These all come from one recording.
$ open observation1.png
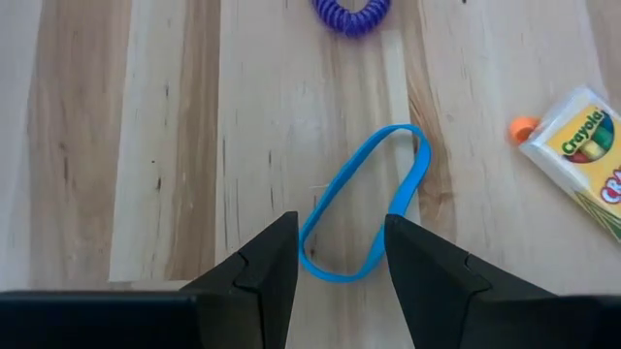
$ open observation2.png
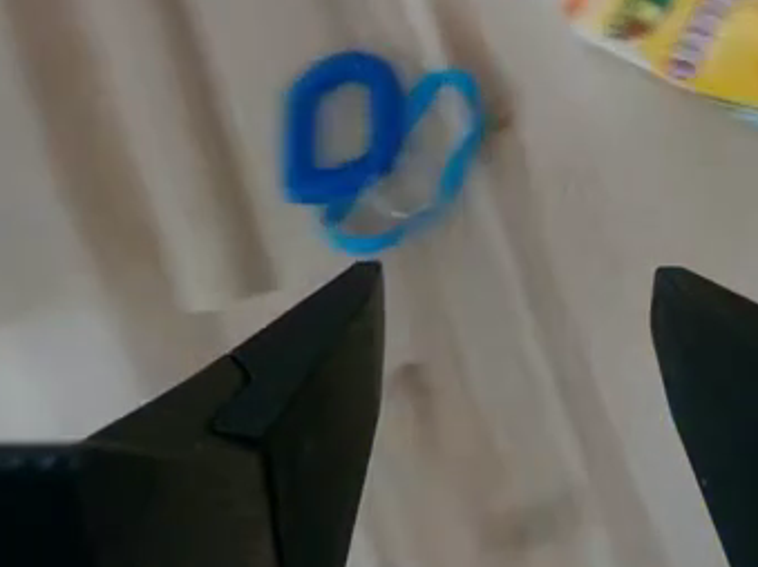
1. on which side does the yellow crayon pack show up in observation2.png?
right
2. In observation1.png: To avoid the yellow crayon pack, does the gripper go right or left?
left
